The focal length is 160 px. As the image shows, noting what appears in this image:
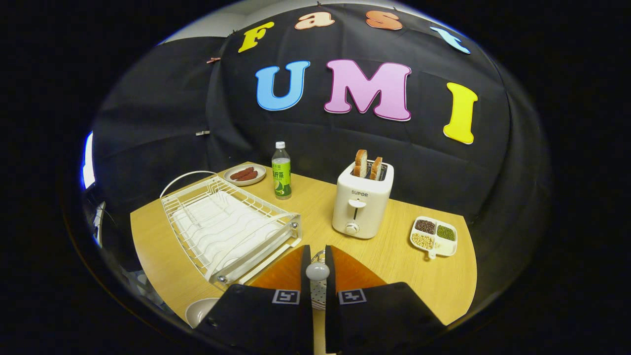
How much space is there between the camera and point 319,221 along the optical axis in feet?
1.456

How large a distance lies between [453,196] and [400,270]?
20.49 inches

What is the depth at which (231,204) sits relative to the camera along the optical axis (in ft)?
1.530

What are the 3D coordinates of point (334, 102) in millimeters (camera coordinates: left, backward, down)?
(-58, -569, -374)

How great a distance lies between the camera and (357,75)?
0.481 m

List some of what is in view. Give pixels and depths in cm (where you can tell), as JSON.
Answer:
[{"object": "white wire dish rack", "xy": [225, 230]}, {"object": "pale plate", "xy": [198, 310]}, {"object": "white spoon", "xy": [317, 270], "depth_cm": 9.1}, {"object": "green bottle", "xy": [281, 172], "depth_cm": 48.9}, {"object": "white toaster", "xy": [362, 202], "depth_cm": 32.8}]

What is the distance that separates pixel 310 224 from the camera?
1.408ft

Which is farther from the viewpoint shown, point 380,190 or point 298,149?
point 298,149

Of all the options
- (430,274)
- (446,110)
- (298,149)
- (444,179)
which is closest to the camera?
(430,274)

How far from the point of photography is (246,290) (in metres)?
0.061

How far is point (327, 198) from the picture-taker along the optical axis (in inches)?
22.24

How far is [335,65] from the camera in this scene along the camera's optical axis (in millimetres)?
485

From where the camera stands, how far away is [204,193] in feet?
1.701

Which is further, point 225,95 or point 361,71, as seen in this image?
point 225,95

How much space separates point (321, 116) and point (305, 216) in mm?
465

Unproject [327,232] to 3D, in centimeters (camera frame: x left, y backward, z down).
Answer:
(-1.7, -40.0, 14.4)

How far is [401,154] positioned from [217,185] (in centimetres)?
73.8

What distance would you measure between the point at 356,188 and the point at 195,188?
1.709ft
